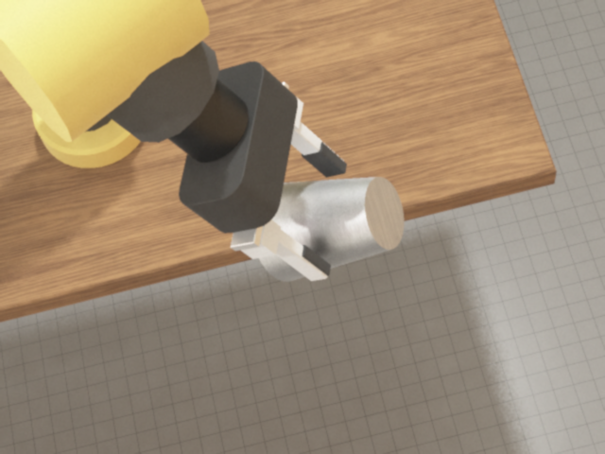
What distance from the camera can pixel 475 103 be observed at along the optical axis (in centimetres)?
129.2

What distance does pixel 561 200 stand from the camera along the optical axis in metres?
2.182

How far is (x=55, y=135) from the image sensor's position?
128.3 cm

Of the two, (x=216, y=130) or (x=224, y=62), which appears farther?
(x=224, y=62)

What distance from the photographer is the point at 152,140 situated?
0.721 metres

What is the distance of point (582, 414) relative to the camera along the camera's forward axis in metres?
2.018

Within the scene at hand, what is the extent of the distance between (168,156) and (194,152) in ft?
1.831

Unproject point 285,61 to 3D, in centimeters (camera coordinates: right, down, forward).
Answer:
(-1.8, -17.3, 133.6)

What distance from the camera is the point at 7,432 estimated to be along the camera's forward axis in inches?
82.57

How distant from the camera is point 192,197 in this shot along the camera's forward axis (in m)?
0.754

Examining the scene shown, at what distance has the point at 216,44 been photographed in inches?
53.28

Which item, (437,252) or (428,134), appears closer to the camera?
(428,134)

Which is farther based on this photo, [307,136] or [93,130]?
[93,130]

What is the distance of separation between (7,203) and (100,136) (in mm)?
119

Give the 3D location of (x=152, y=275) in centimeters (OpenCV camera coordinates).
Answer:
(-14.6, 4.8, 125.4)

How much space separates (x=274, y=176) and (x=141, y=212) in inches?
21.00

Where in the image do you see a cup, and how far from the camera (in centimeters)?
(337, 220), 81.6 centimeters
